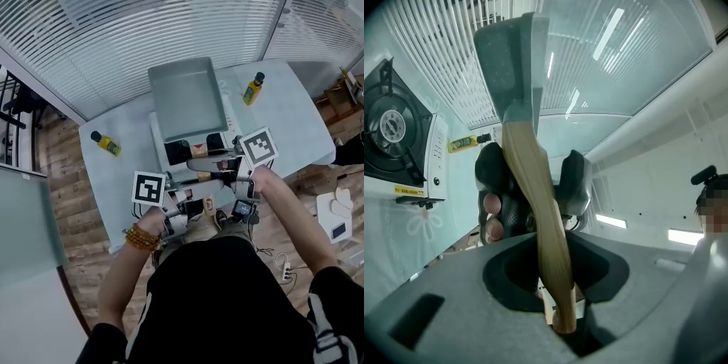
the spot at (594, 193) camera distance: 3.45 m
more distant: the spot at (620, 234) or the spot at (624, 101): the spot at (620, 234)
the spot at (619, 143) z distance from camera: 1.71 m
